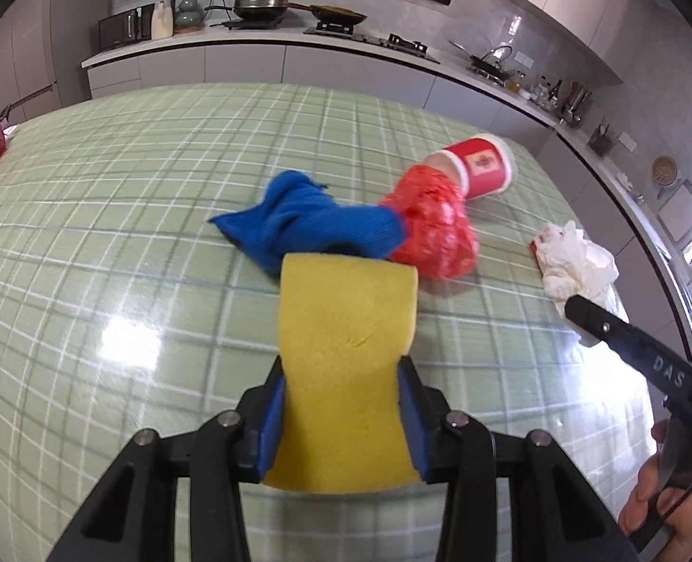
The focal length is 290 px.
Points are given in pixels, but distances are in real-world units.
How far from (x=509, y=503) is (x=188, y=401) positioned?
0.654ft

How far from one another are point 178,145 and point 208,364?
0.781 feet

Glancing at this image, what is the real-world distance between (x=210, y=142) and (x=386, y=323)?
10.44 inches

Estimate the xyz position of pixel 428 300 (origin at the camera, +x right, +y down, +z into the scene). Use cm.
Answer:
(5.7, 1.4, 19.6)

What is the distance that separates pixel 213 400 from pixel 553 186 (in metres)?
0.564

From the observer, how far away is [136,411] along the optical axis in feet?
0.374

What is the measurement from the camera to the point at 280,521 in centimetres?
10.2

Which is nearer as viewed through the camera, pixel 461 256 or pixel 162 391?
pixel 162 391

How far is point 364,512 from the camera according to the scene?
0.112 meters

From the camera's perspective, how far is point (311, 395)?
0.099 meters

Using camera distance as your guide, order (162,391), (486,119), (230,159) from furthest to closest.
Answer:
(486,119) > (230,159) > (162,391)

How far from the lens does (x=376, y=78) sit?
122.0cm

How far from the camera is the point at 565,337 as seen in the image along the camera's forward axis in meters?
0.207

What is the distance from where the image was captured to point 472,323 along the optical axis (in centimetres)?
19.3

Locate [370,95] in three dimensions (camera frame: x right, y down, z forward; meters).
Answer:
(0.129, -0.979, 1.304)

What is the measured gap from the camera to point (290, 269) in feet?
0.406

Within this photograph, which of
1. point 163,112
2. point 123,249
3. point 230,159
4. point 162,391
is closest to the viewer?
point 162,391

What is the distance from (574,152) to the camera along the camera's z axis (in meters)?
1.182

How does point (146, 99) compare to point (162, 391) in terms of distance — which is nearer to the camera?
point (162, 391)

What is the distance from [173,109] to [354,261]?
364 mm

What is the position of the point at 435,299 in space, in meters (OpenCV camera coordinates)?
(0.063, 0.013, 0.198)

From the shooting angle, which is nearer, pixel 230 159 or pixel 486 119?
pixel 230 159
